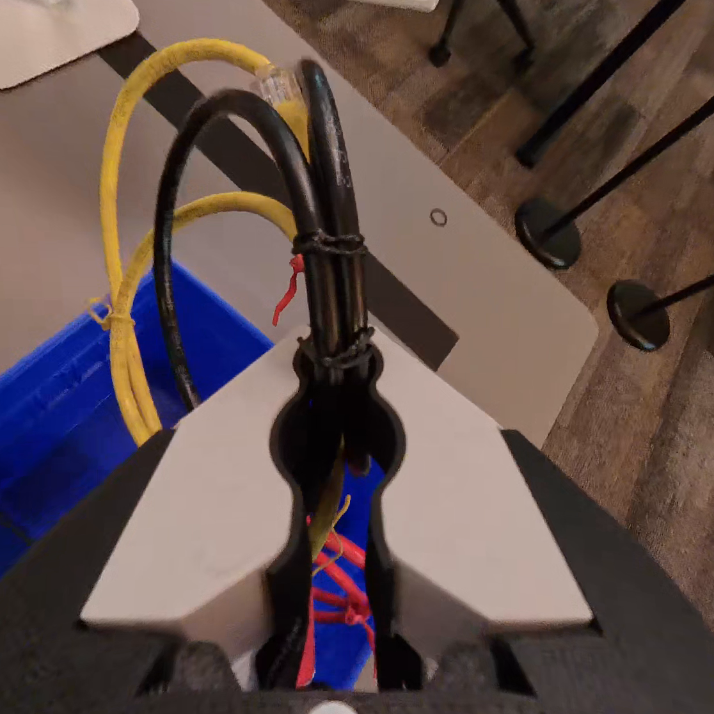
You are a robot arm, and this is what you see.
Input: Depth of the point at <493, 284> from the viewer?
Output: 20.2in
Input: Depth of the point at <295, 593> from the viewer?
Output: 2.9in
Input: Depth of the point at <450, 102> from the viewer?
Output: 68.1in
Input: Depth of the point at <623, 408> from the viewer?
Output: 60.4in
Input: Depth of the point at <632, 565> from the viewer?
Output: 2.8in
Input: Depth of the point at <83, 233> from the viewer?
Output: 14.6in
